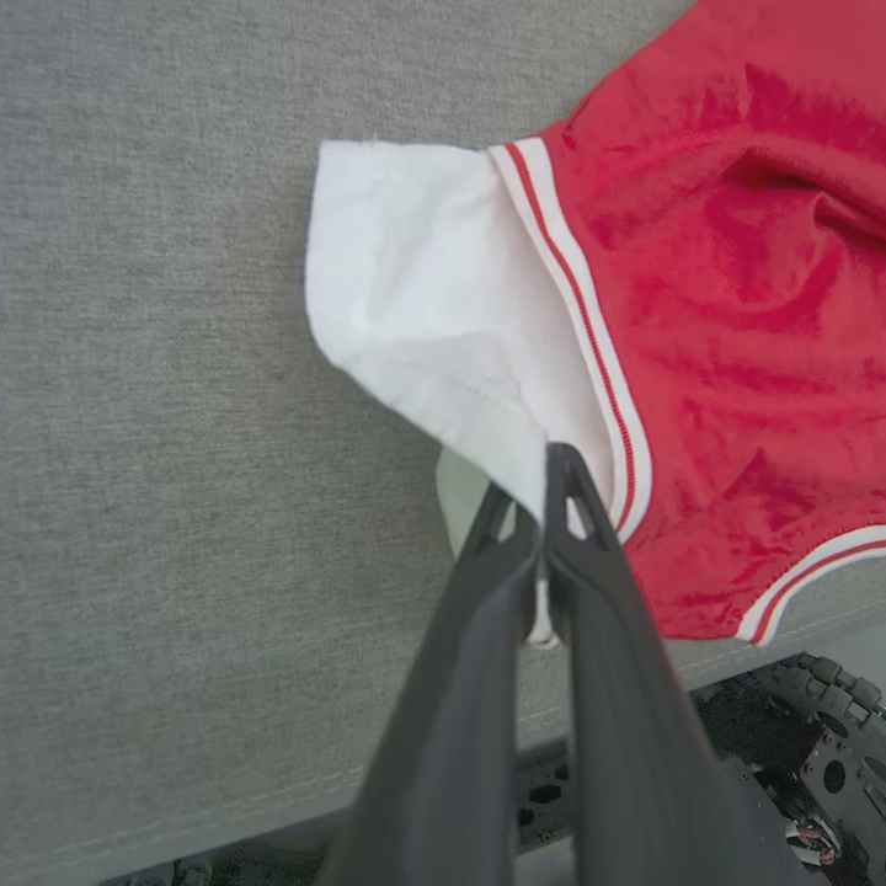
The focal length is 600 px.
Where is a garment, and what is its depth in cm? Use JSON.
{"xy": [769, 287], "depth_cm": 21.7}
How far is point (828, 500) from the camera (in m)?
0.230
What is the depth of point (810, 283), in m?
0.226
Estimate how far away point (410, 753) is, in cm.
5.5
